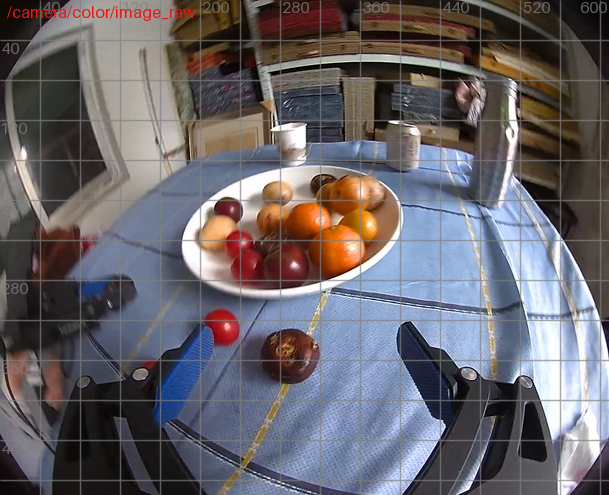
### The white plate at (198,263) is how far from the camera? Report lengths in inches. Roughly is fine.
9 in

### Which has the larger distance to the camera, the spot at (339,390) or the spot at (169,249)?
the spot at (169,249)

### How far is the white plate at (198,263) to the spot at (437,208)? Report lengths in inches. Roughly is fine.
12 in

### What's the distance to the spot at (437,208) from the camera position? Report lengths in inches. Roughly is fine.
11 in

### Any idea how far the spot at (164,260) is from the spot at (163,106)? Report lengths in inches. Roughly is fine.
58 in

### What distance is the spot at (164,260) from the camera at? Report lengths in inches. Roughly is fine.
11 in

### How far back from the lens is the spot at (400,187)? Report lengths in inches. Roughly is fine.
13 in

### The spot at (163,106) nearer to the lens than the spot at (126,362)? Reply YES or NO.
NO

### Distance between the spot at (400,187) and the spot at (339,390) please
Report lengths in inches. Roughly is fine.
12 in

